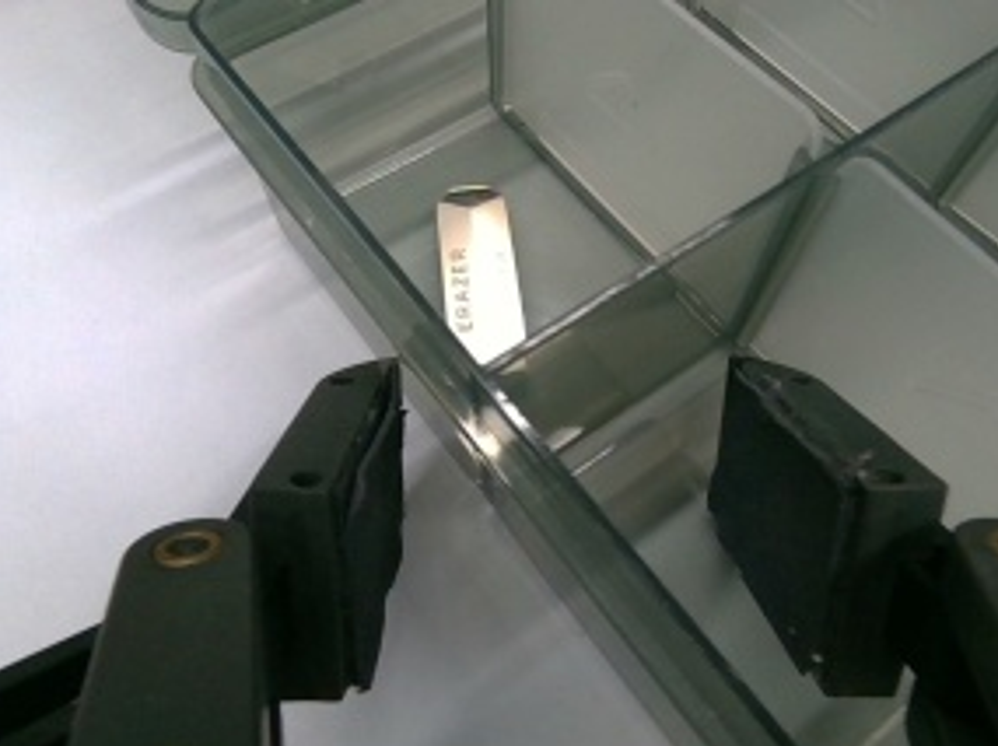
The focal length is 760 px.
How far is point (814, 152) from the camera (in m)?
0.087
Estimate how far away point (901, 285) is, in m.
0.085
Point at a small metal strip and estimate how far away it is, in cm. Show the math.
Location: (474, 285)
Edge pixels: (442, 278), (514, 266)
Size in the image = sqrt((514 - 442)^2 + (278 - 266)^2) = 73 px
Real size ≈ 1.2 cm
Depth = focal length * real size / size in the image = 760 * 1.2 / 73 = 12.5 cm
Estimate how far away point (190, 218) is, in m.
0.133
